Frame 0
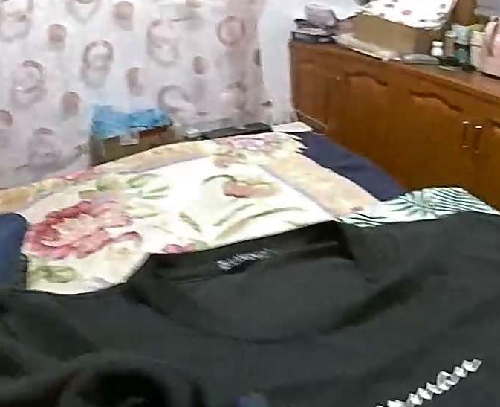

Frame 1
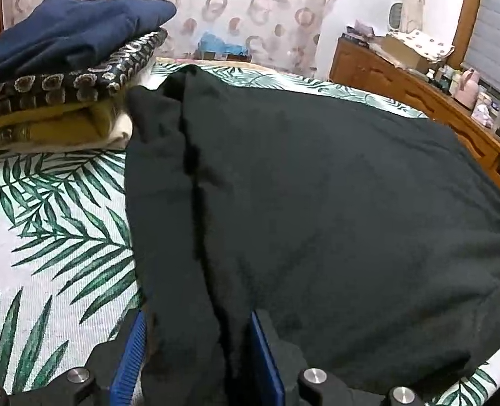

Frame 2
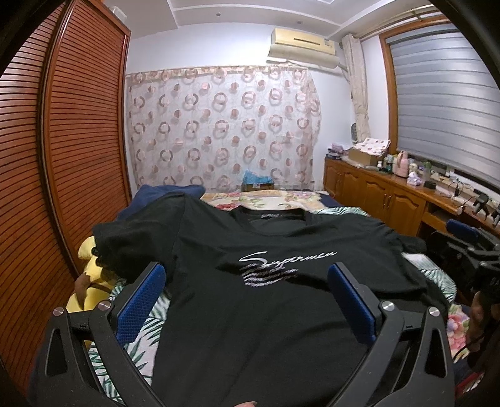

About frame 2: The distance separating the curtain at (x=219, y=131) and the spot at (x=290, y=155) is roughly 0.88 m.
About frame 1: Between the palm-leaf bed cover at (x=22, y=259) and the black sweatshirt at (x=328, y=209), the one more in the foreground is the palm-leaf bed cover.
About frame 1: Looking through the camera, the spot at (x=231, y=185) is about 0.19 m away.
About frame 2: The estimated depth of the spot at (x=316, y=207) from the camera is 1.37 m.
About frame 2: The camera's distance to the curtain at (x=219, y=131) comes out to 2.07 m.
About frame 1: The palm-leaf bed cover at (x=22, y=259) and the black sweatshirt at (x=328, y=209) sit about 0.19 m from each other.
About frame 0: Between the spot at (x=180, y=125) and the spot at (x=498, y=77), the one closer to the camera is the spot at (x=498, y=77).
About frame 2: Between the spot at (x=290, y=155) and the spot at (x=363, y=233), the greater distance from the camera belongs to the spot at (x=290, y=155).
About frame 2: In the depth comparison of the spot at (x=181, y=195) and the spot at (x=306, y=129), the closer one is the spot at (x=181, y=195).
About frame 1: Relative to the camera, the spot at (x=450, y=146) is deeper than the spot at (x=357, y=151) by 0.14 m.
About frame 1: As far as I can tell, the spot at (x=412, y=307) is 0.16 m from the camera.
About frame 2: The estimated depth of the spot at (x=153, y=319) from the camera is 0.22 m.
